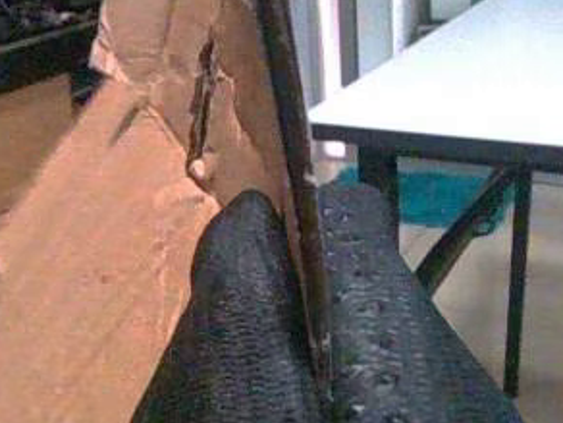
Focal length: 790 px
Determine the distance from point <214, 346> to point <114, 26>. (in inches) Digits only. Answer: 5.1
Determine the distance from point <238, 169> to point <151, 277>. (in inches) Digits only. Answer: 1.3
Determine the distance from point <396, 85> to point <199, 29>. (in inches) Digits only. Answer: 25.9
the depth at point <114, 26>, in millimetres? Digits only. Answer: 177
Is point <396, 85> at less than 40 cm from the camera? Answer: No.
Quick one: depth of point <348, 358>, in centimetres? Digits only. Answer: 6.4
